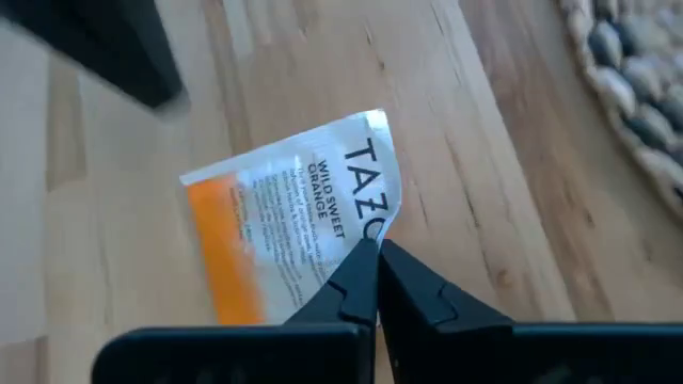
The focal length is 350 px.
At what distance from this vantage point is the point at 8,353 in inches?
6.83

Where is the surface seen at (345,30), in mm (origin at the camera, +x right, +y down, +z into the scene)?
(-1, -61, 130)

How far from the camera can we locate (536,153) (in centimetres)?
10.2

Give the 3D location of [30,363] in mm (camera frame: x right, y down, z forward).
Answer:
(-153, 83, 167)

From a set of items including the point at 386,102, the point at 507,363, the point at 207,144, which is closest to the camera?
the point at 507,363

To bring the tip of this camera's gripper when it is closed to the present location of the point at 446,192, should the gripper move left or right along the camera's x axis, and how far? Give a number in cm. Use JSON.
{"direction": "right", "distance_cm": 2.1}

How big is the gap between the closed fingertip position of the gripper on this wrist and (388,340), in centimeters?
2.8

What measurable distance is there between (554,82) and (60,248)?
223 mm

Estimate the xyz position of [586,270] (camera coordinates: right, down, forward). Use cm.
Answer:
(6.5, 2.1, 9.5)

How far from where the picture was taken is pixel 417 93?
11.7 centimetres

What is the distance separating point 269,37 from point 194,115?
4.7 centimetres

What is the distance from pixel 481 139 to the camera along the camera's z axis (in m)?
0.107

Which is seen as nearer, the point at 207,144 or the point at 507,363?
the point at 507,363

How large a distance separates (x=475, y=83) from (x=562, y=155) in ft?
0.110

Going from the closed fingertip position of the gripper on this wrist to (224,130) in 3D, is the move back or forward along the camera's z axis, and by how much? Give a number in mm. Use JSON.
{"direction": "forward", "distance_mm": 35}

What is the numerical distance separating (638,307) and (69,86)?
259mm

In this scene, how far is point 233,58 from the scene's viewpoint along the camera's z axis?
148 millimetres

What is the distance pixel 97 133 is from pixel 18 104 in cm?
7.3

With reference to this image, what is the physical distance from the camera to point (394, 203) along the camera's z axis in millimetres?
107

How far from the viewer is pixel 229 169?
0.124 metres

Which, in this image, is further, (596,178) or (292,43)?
(292,43)

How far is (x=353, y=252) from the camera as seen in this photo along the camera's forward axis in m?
0.093

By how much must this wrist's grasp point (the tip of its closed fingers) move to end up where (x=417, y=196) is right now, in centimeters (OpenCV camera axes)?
(1.2, -1.7, 0.4)

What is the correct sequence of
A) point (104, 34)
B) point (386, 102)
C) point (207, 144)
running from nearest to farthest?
point (104, 34), point (386, 102), point (207, 144)

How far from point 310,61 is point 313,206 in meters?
0.059

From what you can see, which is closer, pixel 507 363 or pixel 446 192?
pixel 507 363

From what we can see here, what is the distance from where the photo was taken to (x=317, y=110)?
130 mm
